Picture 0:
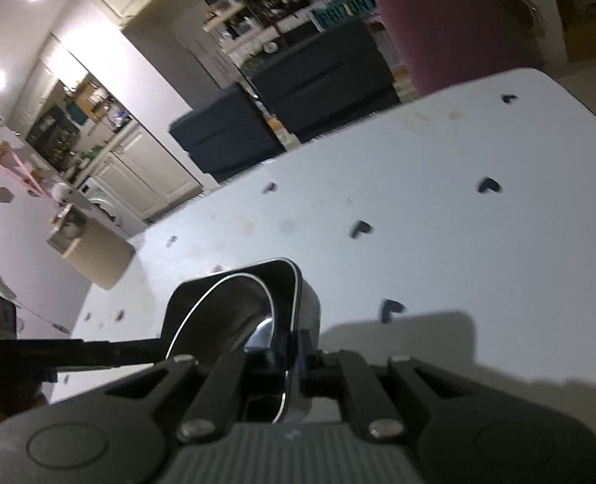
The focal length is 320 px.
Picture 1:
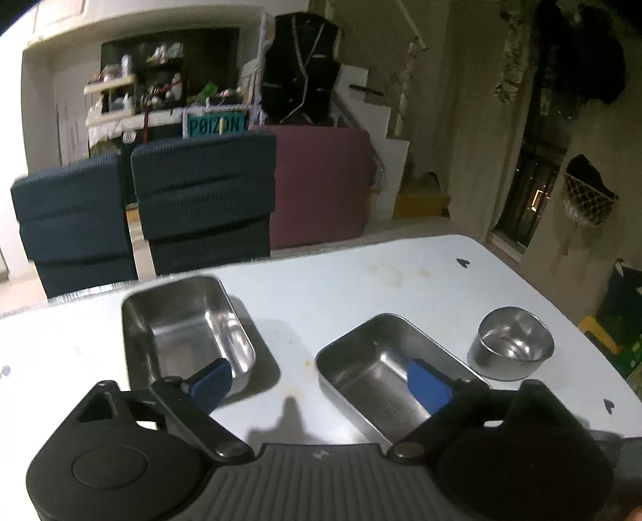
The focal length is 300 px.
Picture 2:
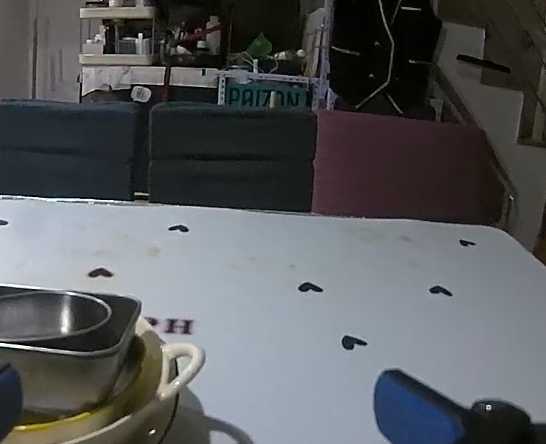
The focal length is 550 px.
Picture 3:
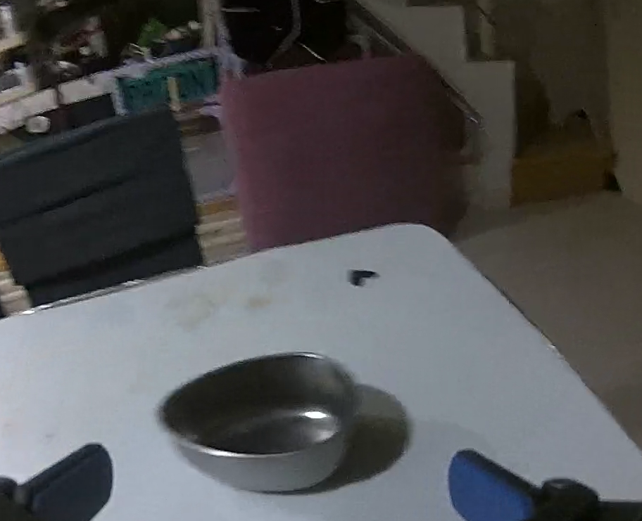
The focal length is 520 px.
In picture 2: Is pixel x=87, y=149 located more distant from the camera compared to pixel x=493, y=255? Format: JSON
{"answer": true}
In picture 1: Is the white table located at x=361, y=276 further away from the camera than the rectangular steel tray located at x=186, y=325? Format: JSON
{"answer": true}
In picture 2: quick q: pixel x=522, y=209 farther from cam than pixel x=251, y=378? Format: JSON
{"answer": true}
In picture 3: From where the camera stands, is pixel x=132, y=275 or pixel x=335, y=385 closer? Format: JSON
{"answer": "pixel x=335, y=385"}
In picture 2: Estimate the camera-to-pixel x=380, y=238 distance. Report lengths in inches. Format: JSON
{"answer_in": 28.6}
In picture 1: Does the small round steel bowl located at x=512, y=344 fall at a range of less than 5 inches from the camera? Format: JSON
{"answer": false}
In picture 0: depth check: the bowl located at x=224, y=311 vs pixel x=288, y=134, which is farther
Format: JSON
{"answer": "pixel x=288, y=134"}
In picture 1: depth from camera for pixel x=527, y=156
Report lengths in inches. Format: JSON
{"answer_in": 69.1}
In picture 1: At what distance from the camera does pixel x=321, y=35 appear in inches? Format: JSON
{"answer_in": 48.0}
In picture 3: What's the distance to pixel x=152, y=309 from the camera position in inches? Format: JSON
{"answer_in": 19.7}
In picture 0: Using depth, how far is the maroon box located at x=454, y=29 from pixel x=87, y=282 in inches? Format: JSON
{"answer_in": 84.5}
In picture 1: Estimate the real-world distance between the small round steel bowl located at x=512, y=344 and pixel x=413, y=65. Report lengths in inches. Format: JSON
{"answer_in": 85.0}
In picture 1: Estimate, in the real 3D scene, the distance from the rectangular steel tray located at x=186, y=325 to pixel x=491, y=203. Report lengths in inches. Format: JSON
{"answer_in": 99.0}
